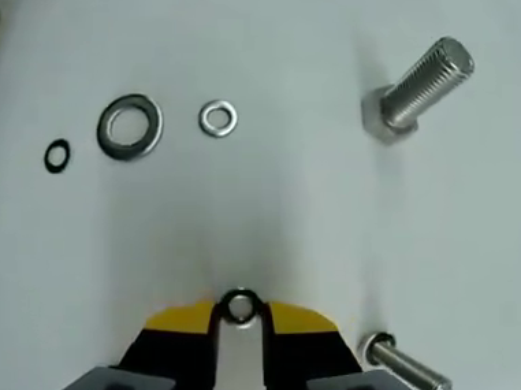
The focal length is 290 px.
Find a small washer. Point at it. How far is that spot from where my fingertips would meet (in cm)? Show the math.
Where the fingertips would meet: pixel (236, 310), depth ≈ 12.5 cm
Small washer: pixel (219, 104), depth ≈ 14.3 cm
Ahead = object depth - fingertip depth = 14.3 - 12.5 = 1.8 cm
Right of the fingertips ≈ -0.8 cm
Down from the fingertips ≈ -9.9 cm
Total distance = √(ahead² + right² + down²) = √(1.8² + (-0.8)² + (-9.9)²) = 10.1 cm
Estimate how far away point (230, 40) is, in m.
0.153
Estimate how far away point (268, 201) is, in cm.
13.3
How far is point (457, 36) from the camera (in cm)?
15.9
